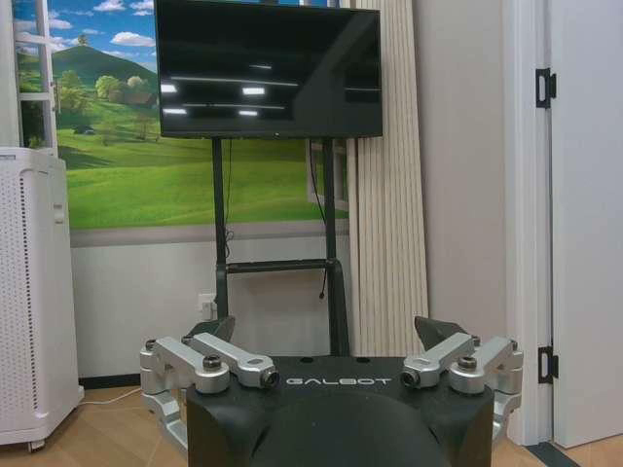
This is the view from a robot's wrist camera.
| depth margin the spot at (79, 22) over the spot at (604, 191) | 1.5 feet |
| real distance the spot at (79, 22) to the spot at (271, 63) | 3.1 feet |
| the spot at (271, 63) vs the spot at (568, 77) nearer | The spot at (568, 77) |
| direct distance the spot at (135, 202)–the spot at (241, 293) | 2.2 feet |
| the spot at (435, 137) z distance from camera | 5.7 feet |
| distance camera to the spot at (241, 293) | 6.3 feet |
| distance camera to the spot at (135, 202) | 6.0 feet |
